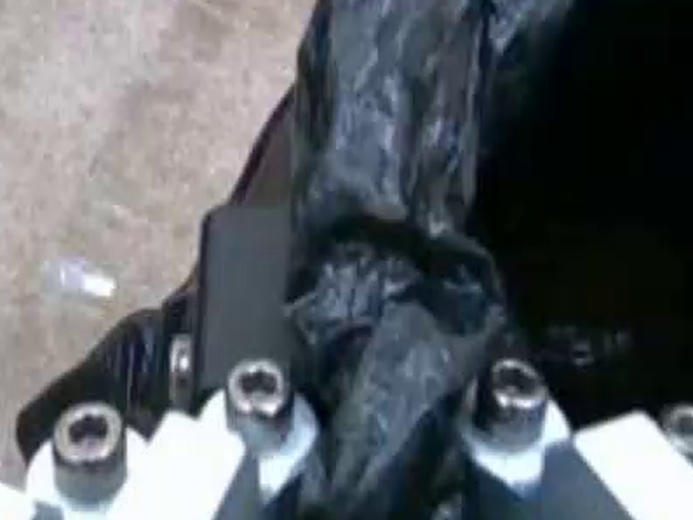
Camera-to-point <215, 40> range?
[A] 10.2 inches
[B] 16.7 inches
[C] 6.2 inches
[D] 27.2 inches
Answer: [D]
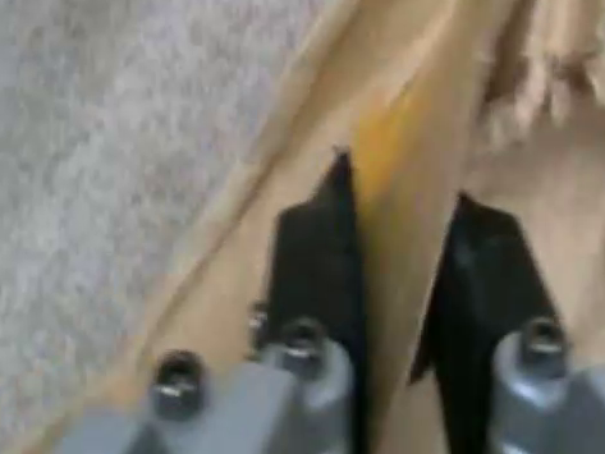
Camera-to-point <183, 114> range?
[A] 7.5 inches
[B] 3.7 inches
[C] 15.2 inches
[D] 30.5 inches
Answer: [A]
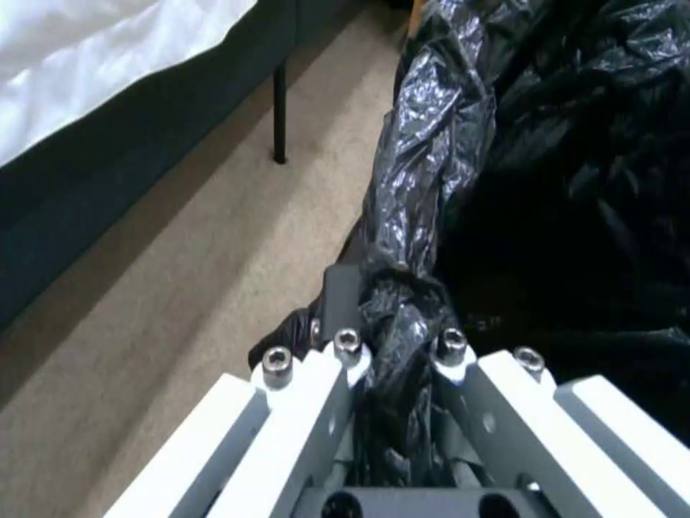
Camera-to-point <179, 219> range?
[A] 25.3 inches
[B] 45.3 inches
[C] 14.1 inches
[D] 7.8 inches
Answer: [A]
